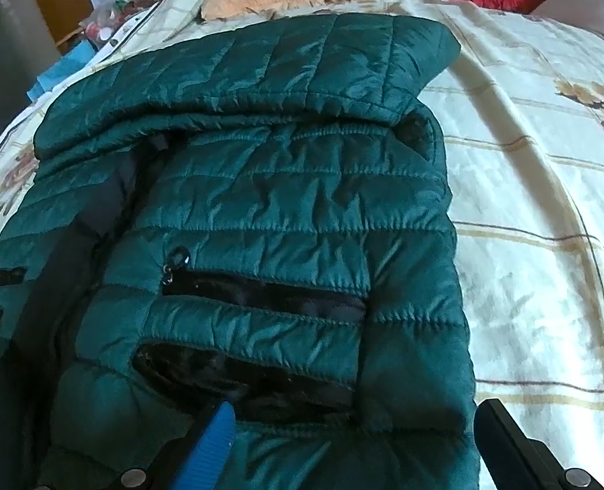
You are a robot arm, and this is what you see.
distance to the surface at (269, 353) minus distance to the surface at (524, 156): -81 mm
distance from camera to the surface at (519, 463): 65 mm
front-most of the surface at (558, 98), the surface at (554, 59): The surface at (558, 98)
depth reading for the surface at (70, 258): 217 mm
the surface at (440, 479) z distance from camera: 92 mm
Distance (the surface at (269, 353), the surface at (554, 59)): 515 mm
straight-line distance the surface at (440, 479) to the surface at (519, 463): 36 mm
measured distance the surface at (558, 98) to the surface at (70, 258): 460 mm
